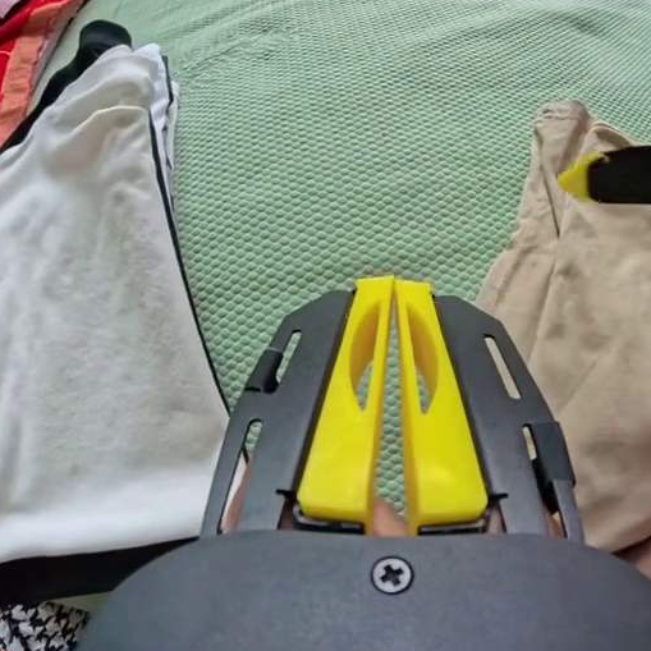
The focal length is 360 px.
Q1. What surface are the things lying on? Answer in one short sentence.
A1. They are lying on a light green textured cover that looks like a bedspread.

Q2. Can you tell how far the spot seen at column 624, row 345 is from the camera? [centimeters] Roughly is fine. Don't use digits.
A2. twenty-two centimetres

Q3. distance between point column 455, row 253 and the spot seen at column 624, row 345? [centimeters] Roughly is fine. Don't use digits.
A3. sixteen centimetres

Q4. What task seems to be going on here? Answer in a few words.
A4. Folding or sorting clothes

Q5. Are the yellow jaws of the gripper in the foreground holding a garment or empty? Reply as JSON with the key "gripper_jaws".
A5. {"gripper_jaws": "empty"}

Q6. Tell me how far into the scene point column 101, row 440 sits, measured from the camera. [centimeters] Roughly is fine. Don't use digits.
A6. twenty-four centimetres

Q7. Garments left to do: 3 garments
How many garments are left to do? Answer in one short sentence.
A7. There are 3 garments left to do.

